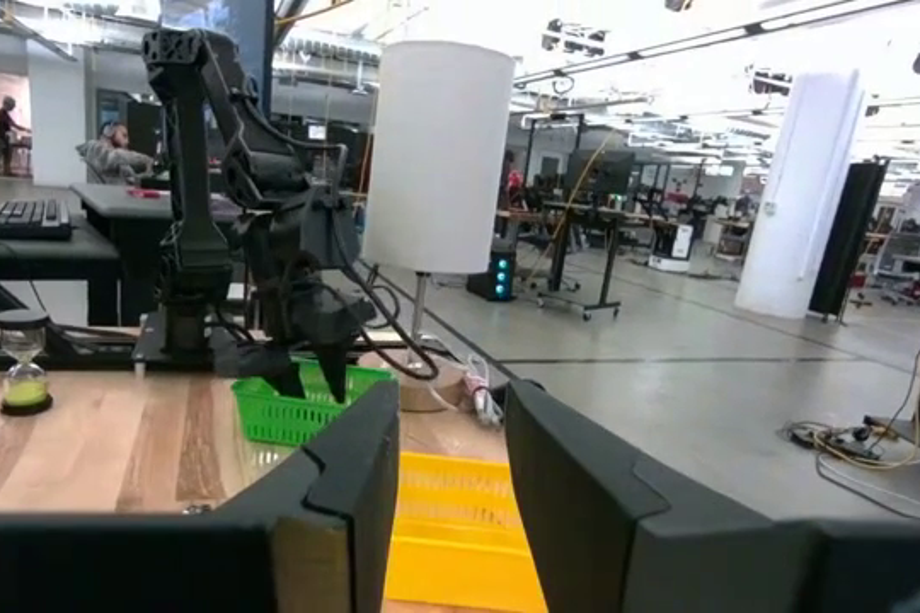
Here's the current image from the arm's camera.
Operator: Give the horizontal offset in the image from the fingertips to the yellow basket @ [459, 550].
Robot: right: 25 mm
Operator: Moving forward 400 mm along where it's aimed, does the hand stay short of the yellow basket @ [459, 550]? (Y/N)
Robot: N
Operator: in the cam frame, jaws up or down toward the yellow basket @ [459, 550]
Robot: down
